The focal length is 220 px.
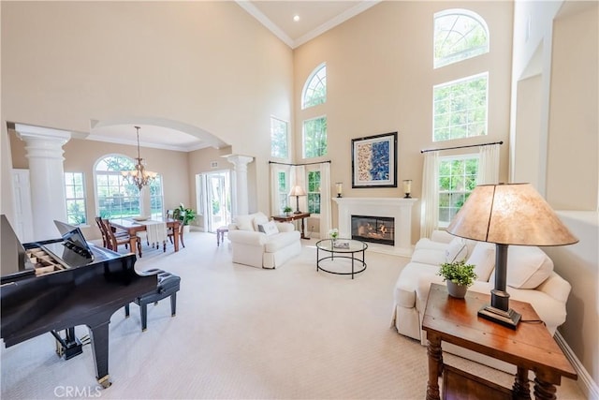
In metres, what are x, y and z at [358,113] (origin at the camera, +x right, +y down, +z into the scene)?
(1.42, -2.05, 5.28)

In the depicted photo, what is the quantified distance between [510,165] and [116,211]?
377 inches

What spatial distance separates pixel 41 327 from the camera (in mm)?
1343

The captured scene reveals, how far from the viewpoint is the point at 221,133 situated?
462 cm

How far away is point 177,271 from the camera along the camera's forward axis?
390 centimetres

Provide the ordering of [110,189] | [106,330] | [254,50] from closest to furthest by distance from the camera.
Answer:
[106,330] < [254,50] < [110,189]

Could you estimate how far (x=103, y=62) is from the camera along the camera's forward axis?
10.5 ft

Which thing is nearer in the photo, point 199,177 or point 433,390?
point 433,390

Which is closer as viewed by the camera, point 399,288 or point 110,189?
point 399,288

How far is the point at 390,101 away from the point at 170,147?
23.3ft

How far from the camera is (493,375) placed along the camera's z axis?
1613mm

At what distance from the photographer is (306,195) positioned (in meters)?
6.26

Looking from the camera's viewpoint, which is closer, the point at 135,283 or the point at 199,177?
the point at 135,283

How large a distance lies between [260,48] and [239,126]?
2.20 metres

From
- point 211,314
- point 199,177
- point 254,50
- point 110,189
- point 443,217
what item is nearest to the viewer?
point 211,314

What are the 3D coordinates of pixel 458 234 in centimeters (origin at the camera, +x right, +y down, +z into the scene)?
(88, 19, 123)

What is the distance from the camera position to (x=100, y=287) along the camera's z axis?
5.22ft

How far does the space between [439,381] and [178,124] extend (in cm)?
484

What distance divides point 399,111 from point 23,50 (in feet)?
19.0

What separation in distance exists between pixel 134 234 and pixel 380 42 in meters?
6.74

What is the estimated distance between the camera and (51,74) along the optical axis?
2801mm

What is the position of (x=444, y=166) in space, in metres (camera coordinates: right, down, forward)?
(2.84, -0.66, 4.35)

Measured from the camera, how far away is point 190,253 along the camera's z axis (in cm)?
503
